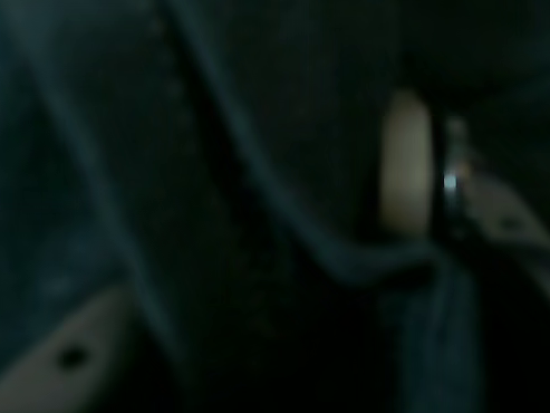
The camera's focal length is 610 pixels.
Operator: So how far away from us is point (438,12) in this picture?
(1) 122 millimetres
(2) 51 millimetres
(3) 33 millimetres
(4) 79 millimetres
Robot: 1
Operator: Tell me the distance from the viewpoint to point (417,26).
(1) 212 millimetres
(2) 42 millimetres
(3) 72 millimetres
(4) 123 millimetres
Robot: 4
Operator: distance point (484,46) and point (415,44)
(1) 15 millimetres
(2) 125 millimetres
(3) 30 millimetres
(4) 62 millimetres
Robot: 1
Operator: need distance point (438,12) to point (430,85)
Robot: 15 millimetres
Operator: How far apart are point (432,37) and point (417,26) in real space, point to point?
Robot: 4 millimetres
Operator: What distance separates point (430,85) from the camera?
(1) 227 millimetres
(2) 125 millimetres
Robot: 2
